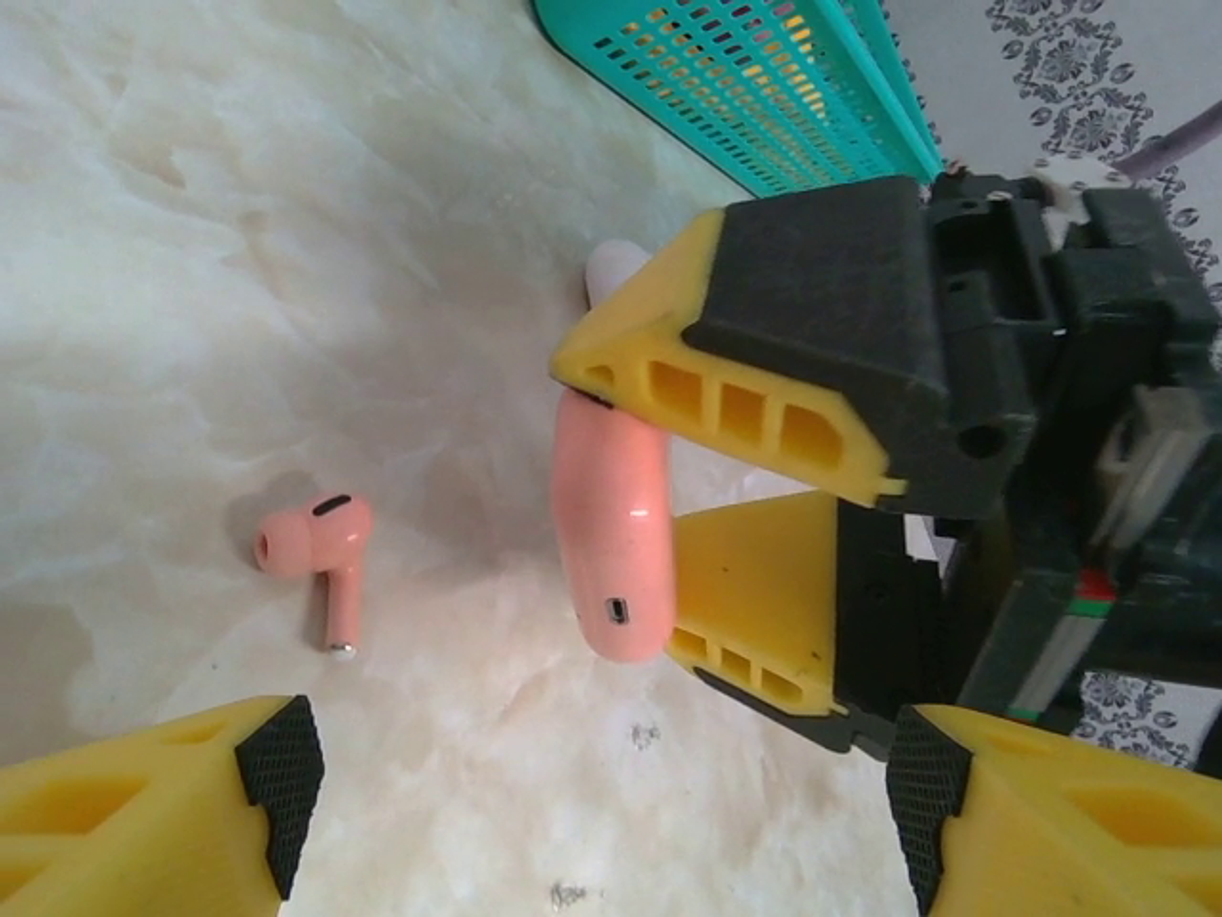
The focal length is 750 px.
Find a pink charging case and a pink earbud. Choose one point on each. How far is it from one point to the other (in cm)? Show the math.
Pink charging case: at (611, 535), depth ≈ 12.9 cm
Pink earbud: at (329, 564), depth ≈ 14.6 cm
Difference across the image ≈ 5.5 cm
Depth difference = 14.6 - 12.9 = 1.7 cm
Total distance = √(difference across the image² + depth difference²) = √(5.5² + 1.7²) = 5.8 cm
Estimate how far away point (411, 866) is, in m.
0.148
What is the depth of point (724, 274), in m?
0.118
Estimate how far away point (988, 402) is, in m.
0.097
